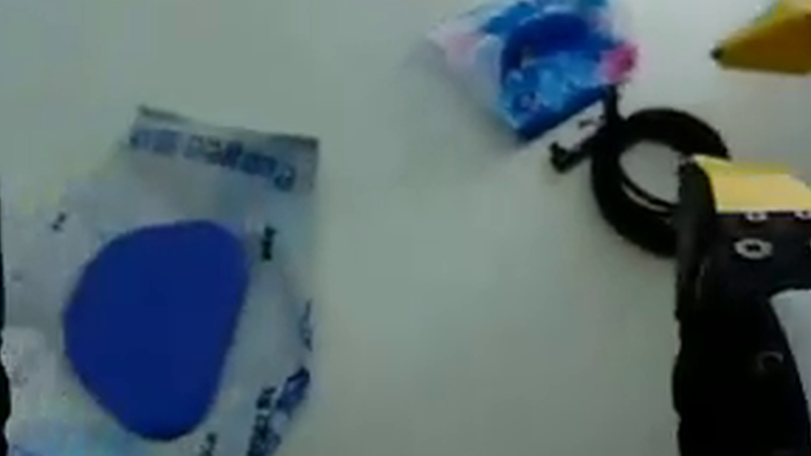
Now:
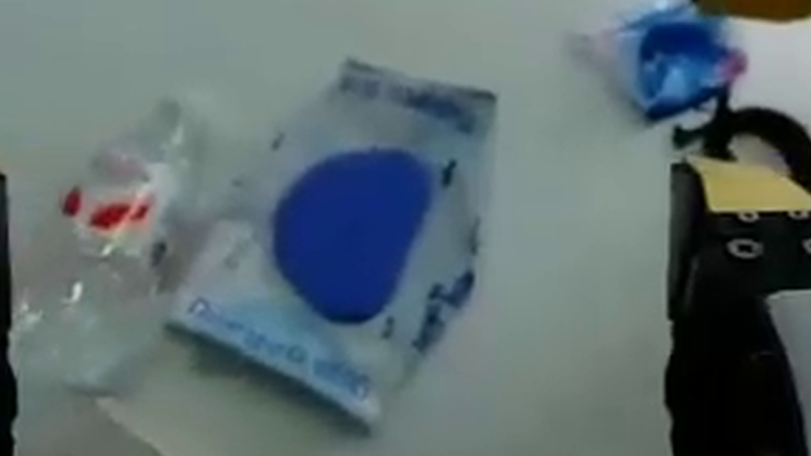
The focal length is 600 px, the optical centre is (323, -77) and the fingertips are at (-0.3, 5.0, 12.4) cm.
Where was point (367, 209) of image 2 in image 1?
[173, 298]
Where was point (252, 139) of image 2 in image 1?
[32, 217]
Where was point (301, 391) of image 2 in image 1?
out of view
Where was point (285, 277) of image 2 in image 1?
[86, 389]
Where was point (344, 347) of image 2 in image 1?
out of view
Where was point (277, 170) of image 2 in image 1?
[61, 257]
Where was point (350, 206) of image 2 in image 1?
[153, 296]
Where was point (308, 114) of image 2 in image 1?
[96, 181]
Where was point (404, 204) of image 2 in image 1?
[216, 288]
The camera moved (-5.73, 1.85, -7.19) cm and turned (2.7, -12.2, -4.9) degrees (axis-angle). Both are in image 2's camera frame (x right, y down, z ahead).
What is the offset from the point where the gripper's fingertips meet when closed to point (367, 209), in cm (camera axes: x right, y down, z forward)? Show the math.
In image 1: (173, 298)
Lens distortion: too large to triangulate
Depth by eye ≈ 29.3 cm
Right of the camera ≈ 2.4 cm
Down from the camera ≈ 15.2 cm
From the fingertips = (right, down, depth) - fingertips = (2.4, 15.2, 29.3) - (-0.3, 5.0, 12.4) = (2.7, 10.2, 16.9) cm
Between the fingers? no
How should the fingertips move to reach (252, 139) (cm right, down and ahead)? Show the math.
In image 1: (32, 217)
Lens distortion: too large to triangulate
Depth by eye ≈ 34.0 cm
Right of the camera ≈ -4.2 cm
Down from the camera ≈ 12.9 cm
From the fingertips = (right, down, depth) - fingertips = (-4.2, 12.9, 34.0) - (-0.3, 5.0, 12.4) = (-3.9, 7.9, 21.6) cm
Between the fingers? no
